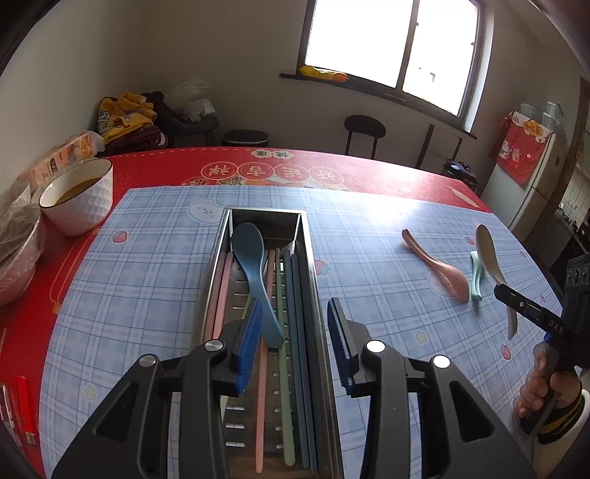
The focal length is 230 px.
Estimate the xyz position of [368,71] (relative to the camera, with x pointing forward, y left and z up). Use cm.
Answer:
(105.0, -47.1, 108.0)

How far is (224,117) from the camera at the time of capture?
1031 mm

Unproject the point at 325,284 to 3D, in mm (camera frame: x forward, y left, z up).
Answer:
(243, -35, -43)

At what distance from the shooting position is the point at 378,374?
0.06m

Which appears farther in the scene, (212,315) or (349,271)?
(349,271)

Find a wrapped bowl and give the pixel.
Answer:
[15,251]

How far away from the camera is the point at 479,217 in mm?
464

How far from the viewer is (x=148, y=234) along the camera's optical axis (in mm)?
258

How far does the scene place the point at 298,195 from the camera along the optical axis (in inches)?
14.73

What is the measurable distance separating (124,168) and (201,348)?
20.39 inches

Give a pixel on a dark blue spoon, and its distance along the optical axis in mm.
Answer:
(251, 258), 237 mm

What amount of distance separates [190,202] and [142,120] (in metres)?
0.59

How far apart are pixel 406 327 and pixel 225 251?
0.690 ft

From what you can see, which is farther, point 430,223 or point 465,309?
point 430,223

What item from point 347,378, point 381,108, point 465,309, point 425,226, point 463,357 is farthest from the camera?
point 381,108

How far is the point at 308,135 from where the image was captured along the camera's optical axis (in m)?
1.17

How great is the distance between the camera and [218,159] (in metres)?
0.45

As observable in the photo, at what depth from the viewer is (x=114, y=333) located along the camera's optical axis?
0.15m

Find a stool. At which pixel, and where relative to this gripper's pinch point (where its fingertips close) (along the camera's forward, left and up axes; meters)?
[363, 129], offset (0.979, -0.394, 0.680)

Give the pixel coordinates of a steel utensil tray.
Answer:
[309, 258]

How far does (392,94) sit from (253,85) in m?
0.88
